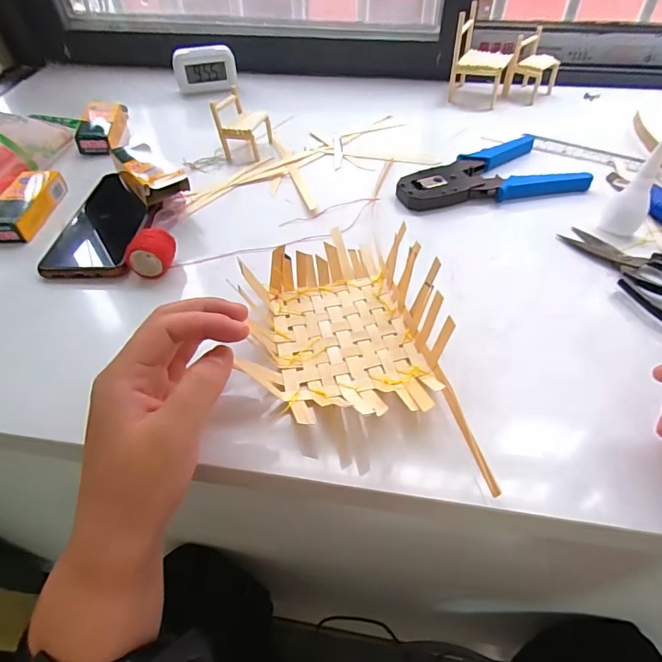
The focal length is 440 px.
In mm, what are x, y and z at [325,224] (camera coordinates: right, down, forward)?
(-6, -103, 426)

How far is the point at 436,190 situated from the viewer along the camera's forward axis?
433 millimetres

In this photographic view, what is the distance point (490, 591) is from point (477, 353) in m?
0.55

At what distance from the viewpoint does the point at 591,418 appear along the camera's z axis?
0.28 metres

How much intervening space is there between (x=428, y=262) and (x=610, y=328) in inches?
5.84

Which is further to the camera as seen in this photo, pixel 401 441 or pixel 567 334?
pixel 567 334

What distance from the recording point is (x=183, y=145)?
2.320ft

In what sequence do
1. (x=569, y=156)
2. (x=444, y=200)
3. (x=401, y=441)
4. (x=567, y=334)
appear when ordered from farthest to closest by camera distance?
(x=569, y=156) → (x=444, y=200) → (x=567, y=334) → (x=401, y=441)

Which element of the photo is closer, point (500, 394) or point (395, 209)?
point (500, 394)

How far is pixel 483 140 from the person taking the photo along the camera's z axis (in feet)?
1.70

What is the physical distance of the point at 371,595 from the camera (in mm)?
725

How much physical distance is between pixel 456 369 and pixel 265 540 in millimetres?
542

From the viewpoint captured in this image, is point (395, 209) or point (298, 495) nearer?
point (395, 209)

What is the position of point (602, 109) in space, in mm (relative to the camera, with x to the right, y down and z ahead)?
(349, -285, 567)

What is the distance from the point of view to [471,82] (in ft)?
2.14

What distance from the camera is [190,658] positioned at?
0.22m

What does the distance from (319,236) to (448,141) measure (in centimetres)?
22.8

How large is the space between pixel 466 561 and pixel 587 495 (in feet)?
1.76

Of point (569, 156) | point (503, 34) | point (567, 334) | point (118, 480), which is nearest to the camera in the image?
point (118, 480)

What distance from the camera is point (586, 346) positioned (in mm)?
326

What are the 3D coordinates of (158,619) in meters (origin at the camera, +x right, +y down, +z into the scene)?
(-0.098, 0.164, 0.250)

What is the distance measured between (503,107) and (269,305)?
1.512 feet

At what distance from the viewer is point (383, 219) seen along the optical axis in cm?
42.6
